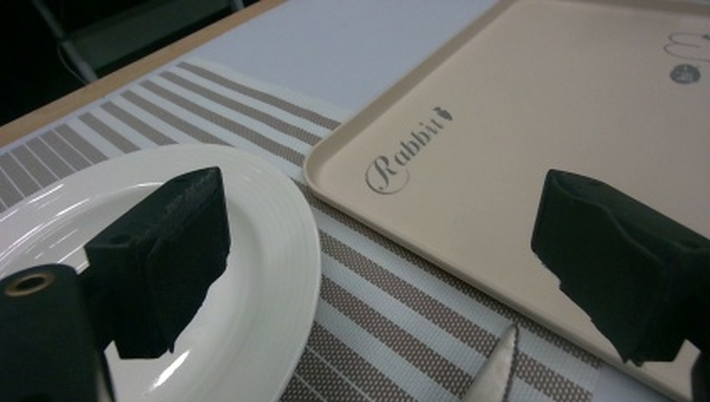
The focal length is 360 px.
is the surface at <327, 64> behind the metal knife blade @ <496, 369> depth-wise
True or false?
True.

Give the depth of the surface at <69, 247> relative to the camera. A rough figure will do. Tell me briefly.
The surface at <69, 247> has a depth from the camera of 21 centimeters.

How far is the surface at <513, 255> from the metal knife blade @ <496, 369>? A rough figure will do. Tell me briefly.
The surface at <513, 255> and the metal knife blade @ <496, 369> sit about 6 centimeters from each other.

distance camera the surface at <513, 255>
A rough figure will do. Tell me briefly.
From the viewpoint of this photo, the surface at <513, 255> is 20 centimeters away.

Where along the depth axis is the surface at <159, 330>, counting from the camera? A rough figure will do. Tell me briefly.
The camera is separated from the surface at <159, 330> by 7 centimeters.

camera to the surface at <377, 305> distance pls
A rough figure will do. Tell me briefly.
The range from the camera to the surface at <377, 305> is 19 centimeters.

